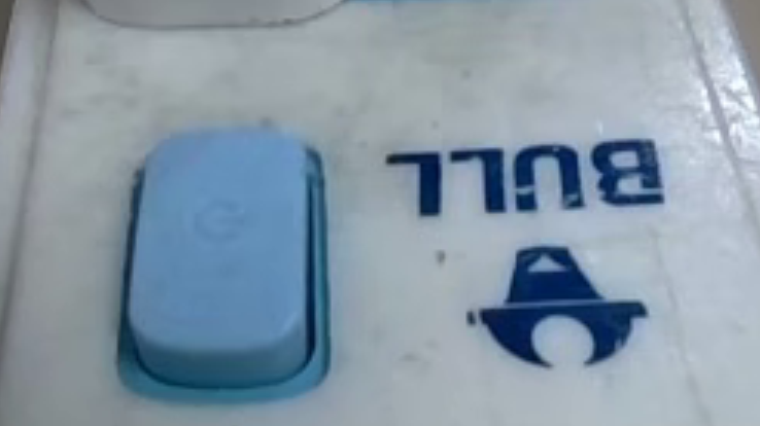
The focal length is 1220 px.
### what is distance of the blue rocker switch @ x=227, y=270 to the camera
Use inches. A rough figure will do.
Approx. 3 inches.

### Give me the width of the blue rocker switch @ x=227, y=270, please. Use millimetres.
Approx. 12 millimetres.

